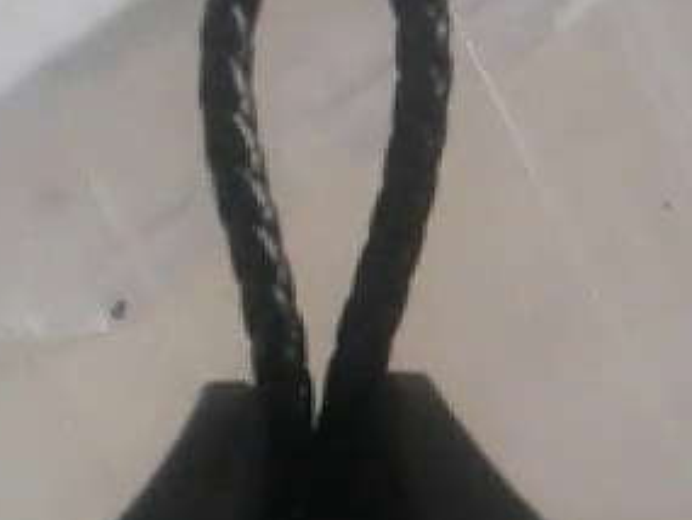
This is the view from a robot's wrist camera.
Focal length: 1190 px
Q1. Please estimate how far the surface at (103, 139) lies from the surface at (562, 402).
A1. 0.169 metres

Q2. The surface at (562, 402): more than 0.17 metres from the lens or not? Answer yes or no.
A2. yes

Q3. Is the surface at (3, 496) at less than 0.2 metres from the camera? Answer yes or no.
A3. no

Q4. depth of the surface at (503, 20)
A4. 0.382 metres

